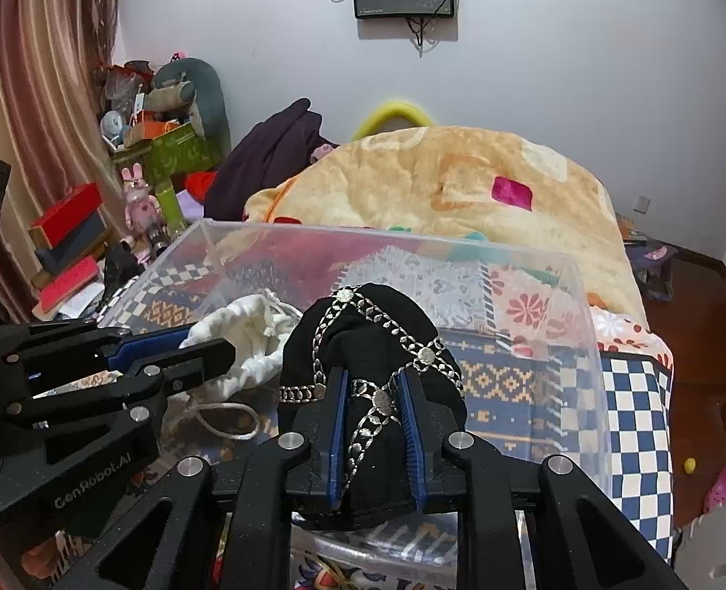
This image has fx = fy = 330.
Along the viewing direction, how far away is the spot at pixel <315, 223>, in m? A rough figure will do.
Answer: About 0.58 m.
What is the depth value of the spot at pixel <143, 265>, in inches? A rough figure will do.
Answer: That's 28 in.
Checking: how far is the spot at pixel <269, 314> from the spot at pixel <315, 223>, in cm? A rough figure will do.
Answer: It's about 42 cm.
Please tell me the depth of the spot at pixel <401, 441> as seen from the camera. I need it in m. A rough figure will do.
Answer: It's 0.10 m away.
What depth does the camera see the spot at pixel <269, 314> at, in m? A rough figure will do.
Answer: I'd say 0.19 m.
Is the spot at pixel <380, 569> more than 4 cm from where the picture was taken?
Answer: yes
